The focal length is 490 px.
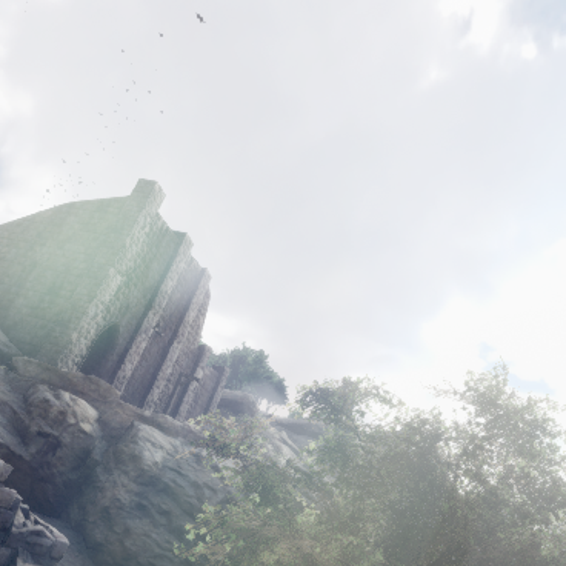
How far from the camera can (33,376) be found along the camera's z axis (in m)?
20.1

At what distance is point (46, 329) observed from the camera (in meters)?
25.4

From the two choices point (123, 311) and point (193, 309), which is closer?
point (123, 311)

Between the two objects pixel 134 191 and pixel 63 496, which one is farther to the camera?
pixel 134 191

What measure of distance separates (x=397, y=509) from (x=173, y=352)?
2733cm

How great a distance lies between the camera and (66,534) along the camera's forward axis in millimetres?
16940

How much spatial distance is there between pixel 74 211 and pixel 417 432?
26669 millimetres

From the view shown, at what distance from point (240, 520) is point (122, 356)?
981 inches

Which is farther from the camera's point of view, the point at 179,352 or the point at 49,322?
the point at 179,352

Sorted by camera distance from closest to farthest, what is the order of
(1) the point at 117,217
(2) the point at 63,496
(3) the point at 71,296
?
(2) the point at 63,496, (3) the point at 71,296, (1) the point at 117,217

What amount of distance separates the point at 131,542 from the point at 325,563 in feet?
43.6

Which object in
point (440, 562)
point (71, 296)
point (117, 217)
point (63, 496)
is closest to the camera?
point (440, 562)

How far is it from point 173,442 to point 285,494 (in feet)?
35.0

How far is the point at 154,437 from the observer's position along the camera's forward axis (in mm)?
19513

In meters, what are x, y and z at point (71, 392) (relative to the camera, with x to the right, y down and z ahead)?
(-8.92, 4.63, 20.62)

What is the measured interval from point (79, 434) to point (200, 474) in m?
4.85

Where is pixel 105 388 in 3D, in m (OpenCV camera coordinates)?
(-7.77, 4.60, 21.40)

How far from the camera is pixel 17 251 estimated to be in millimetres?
28807

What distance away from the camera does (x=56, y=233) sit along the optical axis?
29.0 metres

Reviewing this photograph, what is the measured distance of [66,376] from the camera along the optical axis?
20.8 meters

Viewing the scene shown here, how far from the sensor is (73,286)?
26630mm

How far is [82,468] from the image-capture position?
18.2 metres

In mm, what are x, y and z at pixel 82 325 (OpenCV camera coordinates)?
(-10338, 2184, 25169)
